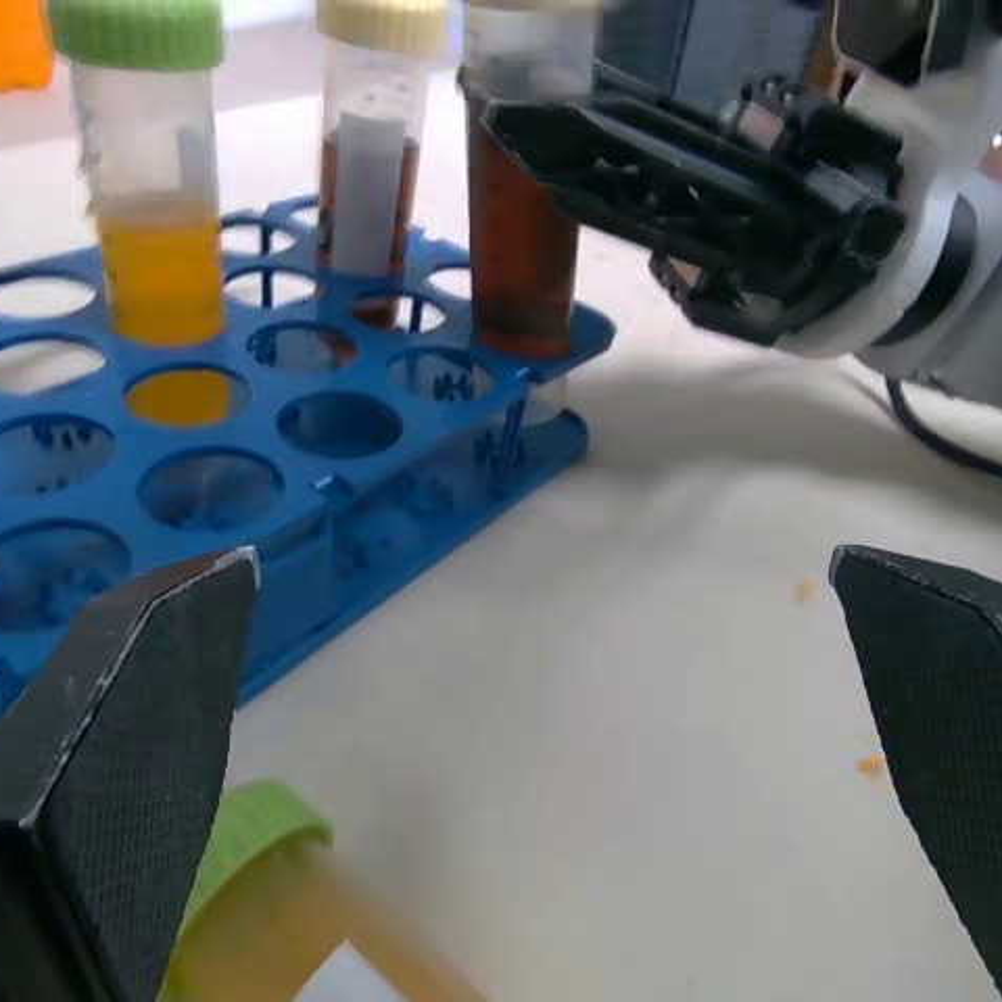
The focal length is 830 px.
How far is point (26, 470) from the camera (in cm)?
17.9
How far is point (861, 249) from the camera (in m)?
0.196
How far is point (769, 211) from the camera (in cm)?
19.0
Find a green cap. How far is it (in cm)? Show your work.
Location: (170, 36)
Opposite edges: (53, 35), (222, 35)
Span in pixels = 222 − 53 = 169 px
Physical span ≈ 3.3 cm
Distance from the camera = focal length × physical span ÷ span in pixels = 830 × 3.3 ÷ 169 = 16.2 cm
